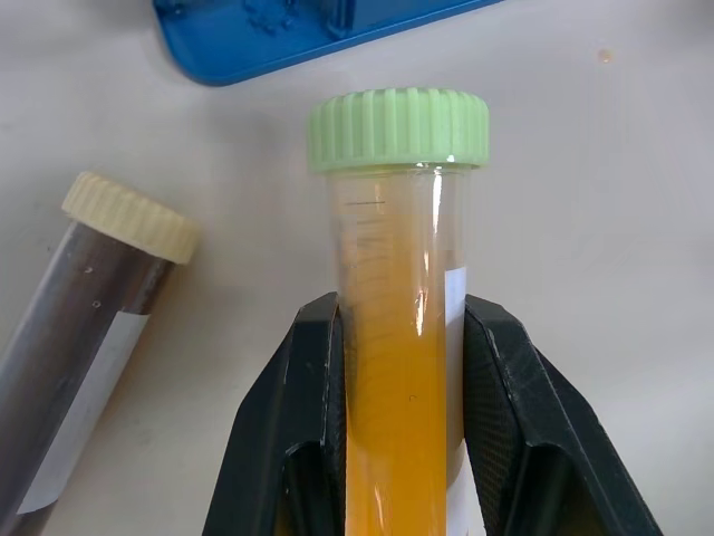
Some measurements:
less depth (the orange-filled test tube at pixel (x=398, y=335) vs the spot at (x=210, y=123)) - the orange-filled test tube at pixel (x=398, y=335)
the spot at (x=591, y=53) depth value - 0.152 m
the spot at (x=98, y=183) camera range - 0.118 m
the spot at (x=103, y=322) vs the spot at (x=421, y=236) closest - the spot at (x=421, y=236)
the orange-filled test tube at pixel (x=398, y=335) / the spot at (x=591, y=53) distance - 0.136 m
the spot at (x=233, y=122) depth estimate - 0.140 m
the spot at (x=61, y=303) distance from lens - 0.118 m
